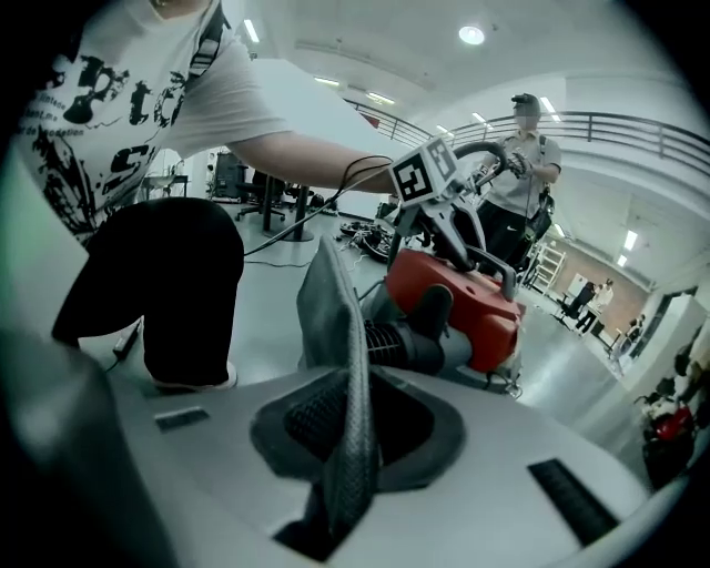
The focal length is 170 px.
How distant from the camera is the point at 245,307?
65.5 cm

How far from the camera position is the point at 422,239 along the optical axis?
305.3 centimetres

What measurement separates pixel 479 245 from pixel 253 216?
2576mm

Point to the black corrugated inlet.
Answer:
(405,343)

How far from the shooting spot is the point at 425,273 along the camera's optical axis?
7.73 inches

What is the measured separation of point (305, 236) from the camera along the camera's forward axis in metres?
1.704

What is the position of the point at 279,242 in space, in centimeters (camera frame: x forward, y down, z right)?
(141.0, -35.8, -75.4)

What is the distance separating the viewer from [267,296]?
2.489 feet

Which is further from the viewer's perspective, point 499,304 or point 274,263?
point 274,263

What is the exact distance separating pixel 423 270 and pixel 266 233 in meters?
1.749

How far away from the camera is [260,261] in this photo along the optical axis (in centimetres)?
102.9

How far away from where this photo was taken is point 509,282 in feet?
0.576

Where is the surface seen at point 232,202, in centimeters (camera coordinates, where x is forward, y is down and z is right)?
(277.1, -164.8, -269.0)

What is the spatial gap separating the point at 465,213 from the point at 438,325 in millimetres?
216

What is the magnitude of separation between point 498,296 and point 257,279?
40.13 inches

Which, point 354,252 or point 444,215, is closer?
point 444,215

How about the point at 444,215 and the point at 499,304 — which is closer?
the point at 499,304

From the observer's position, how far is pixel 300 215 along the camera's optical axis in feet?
4.778
